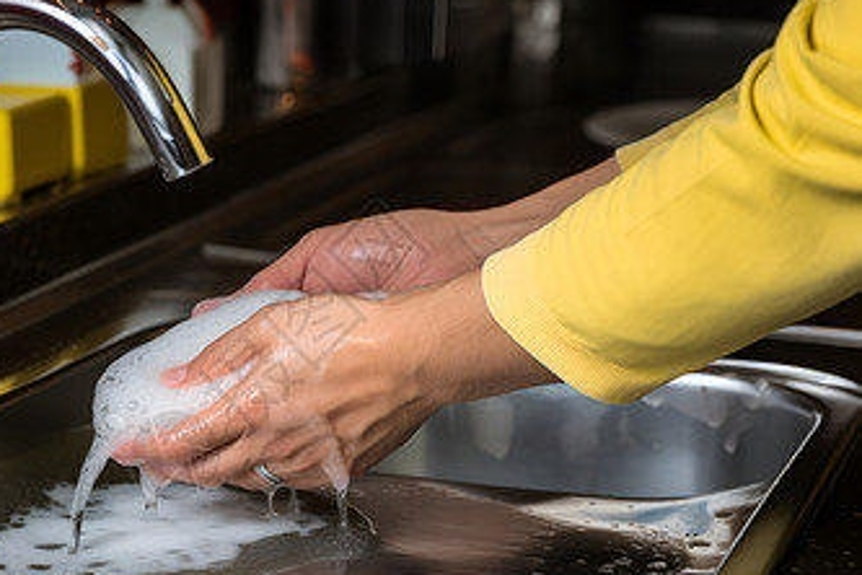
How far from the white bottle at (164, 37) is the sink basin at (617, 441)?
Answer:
Approximately 0.46 metres.
